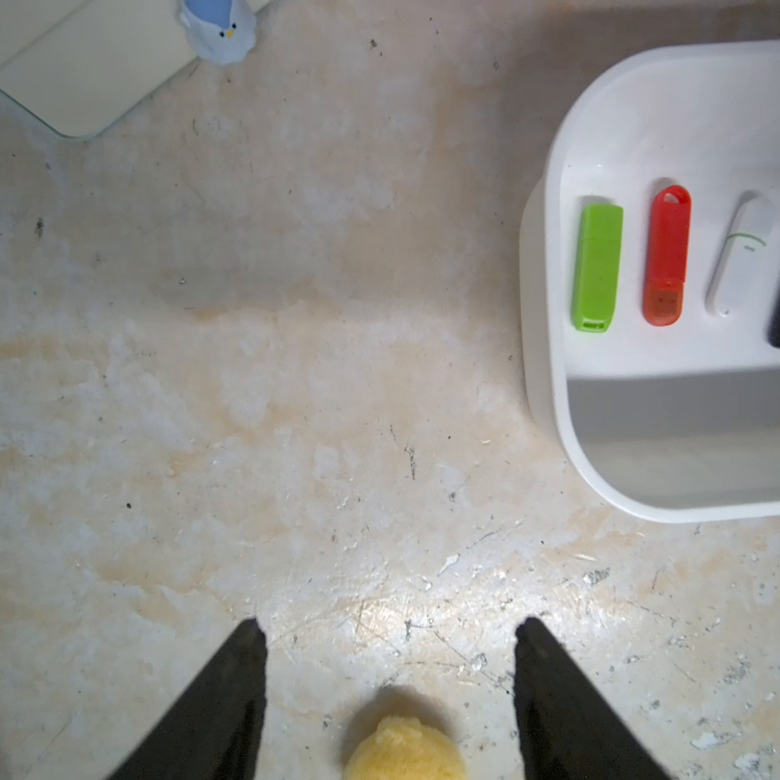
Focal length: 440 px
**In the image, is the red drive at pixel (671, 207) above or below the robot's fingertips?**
above

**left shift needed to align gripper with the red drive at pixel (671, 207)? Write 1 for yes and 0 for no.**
0

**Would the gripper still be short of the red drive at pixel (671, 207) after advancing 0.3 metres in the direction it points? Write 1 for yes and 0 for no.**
0

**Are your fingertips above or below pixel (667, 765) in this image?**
above

